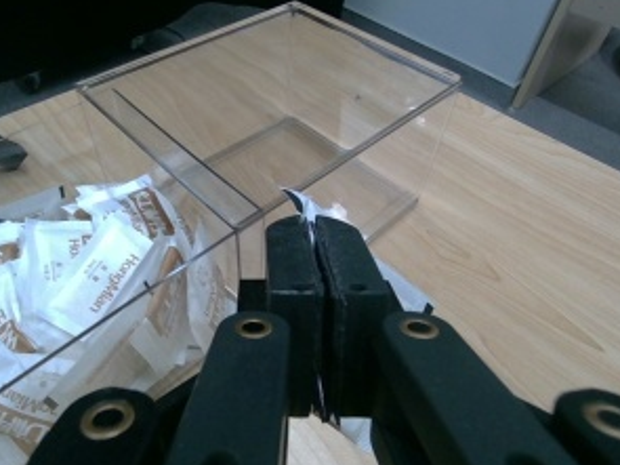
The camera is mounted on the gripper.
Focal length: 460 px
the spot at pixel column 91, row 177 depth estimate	31.7 centimetres
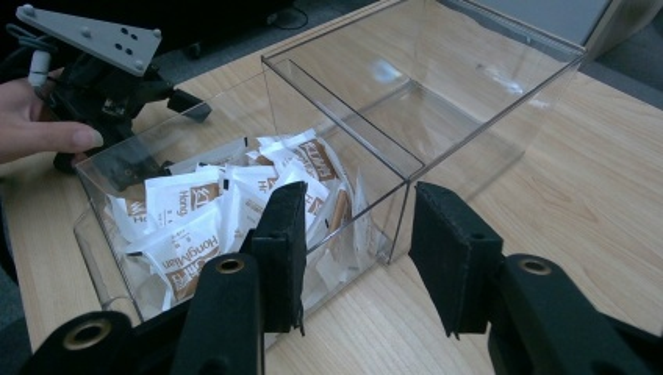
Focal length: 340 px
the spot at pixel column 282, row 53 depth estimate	26.6 centimetres
